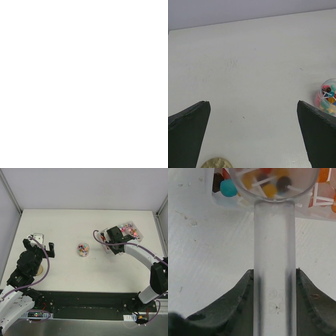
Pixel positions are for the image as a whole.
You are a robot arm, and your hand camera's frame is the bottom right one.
[request] How much farther from the camera is the spot at pixel (178, 233) than the spot at pixel (272, 324)? (Unit: mm)
[reply] Estimated 81 mm.
[request] How much farther from the camera is the spot at pixel (215, 177) than the spot at pixel (280, 201)? (Unit: mm)
[reply] Estimated 33 mm.
[request] How much farther from the camera is the spot at pixel (212, 279) than the spot at pixel (319, 302)? (Unit: mm)
[reply] Estimated 142 mm.
[request] At what distance from the camera does the spot at pixel (201, 313) appear? (Unit: mm)
[reply] Somewhere near 80 mm.
